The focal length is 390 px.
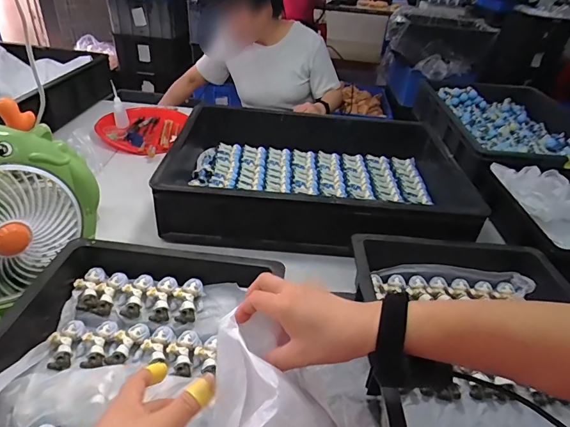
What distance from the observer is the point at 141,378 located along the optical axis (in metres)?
0.333

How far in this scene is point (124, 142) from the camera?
96.4 centimetres

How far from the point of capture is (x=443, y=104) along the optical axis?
3.197 ft

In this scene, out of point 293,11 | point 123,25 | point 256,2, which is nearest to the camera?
point 256,2

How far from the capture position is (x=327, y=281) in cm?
63.6

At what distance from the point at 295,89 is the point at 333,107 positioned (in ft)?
0.468

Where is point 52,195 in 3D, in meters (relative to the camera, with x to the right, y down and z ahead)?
(-0.369, -0.029, 0.614)

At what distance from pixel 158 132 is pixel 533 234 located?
0.867 m

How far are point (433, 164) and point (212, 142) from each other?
515 mm

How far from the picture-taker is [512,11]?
5.392ft

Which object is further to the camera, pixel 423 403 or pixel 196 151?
pixel 196 151

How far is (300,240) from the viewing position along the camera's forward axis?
0.711m

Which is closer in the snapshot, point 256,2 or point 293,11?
point 256,2

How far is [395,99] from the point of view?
1837 millimetres

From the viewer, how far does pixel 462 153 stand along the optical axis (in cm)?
82.2

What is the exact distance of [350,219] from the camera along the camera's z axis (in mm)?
661

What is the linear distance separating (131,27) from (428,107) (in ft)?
5.789

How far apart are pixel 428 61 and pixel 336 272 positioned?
4.039 ft

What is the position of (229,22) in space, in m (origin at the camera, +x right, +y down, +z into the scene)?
(-0.170, -0.586, 1.184)

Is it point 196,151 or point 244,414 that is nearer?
point 244,414

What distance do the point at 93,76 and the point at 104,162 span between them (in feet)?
1.366

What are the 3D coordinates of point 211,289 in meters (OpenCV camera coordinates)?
(-0.107, 0.111, 0.563)

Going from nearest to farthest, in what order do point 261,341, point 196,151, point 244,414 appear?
1. point 244,414
2. point 261,341
3. point 196,151
